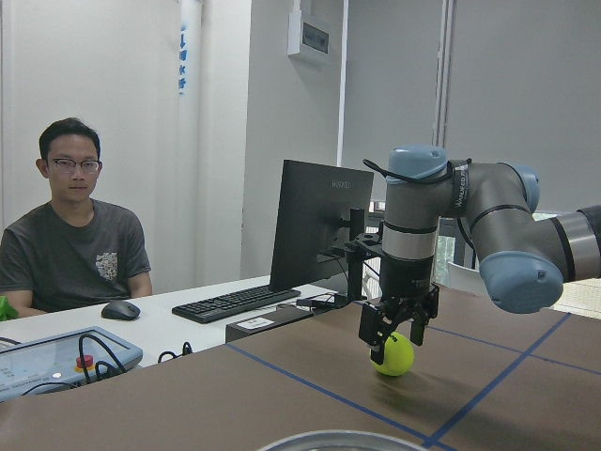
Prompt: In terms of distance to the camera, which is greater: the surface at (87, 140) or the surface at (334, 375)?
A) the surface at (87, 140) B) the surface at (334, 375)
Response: A) the surface at (87, 140)

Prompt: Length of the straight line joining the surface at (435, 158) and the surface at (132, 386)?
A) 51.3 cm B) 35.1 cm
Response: A) 51.3 cm

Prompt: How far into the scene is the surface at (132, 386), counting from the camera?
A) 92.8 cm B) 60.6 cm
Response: B) 60.6 cm

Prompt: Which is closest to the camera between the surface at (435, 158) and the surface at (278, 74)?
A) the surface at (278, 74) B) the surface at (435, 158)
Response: B) the surface at (435, 158)

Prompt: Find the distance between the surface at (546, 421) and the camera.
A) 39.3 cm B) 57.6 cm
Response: B) 57.6 cm

